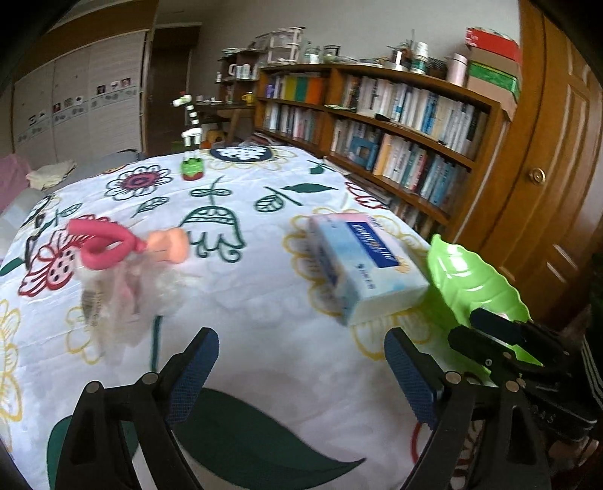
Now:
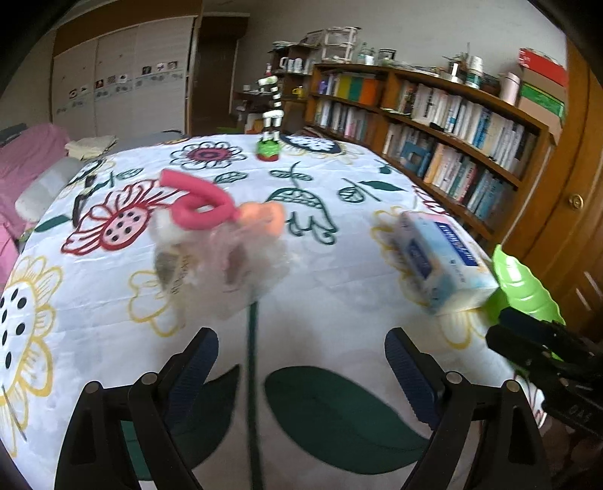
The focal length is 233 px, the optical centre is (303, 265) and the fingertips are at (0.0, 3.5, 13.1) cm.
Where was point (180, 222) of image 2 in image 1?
[87, 265]
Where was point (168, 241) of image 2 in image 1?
[88, 279]
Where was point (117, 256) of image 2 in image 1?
[57, 295]
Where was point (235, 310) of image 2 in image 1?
[142, 337]
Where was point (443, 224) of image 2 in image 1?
[359, 223]
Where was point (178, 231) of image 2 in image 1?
[90, 271]
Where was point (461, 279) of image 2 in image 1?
[368, 285]
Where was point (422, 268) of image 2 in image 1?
[330, 276]
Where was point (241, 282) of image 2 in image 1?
[142, 312]
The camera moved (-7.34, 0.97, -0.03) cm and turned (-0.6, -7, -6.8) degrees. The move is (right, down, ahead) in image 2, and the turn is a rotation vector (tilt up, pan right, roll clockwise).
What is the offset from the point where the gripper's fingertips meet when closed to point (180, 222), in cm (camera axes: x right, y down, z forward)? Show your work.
In image 1: (87, 265)
Lens distortion: too large to triangulate
Estimated depth ~ 15.6 cm
Right of the camera ~ -9.3 cm
Down from the camera ~ -3.2 cm
Offset = (right, down, depth) - fingertips = (-9.3, -3.2, 15.6) - (0.0, 3.5, 13.1) = (-9.3, -6.7, 2.5) cm
Between the fingers? no
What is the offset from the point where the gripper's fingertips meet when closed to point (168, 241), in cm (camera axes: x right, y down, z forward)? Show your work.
In image 1: (88, 279)
Lens distortion: too large to triangulate
Estimated depth ~ 17.9 cm
Right of the camera ~ -11.8 cm
Down from the camera ~ -2.1 cm
Offset = (right, down, depth) - fingertips = (-11.8, -2.1, 17.9) - (0.0, 3.5, 13.1) = (-11.8, -5.6, 4.8) cm
Between the fingers? no
